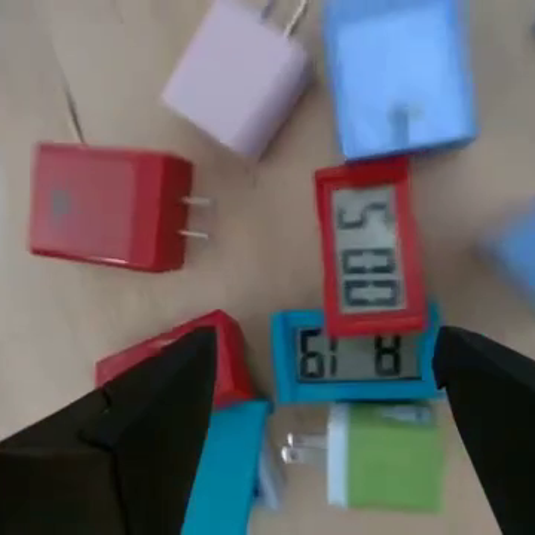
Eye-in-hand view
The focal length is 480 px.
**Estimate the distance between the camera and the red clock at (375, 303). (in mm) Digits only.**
164

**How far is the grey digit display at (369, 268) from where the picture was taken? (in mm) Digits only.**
166

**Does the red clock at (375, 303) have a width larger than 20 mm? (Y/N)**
Y

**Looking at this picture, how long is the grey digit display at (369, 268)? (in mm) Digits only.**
42

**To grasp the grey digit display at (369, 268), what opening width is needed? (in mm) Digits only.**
21

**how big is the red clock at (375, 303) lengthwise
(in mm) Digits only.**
59

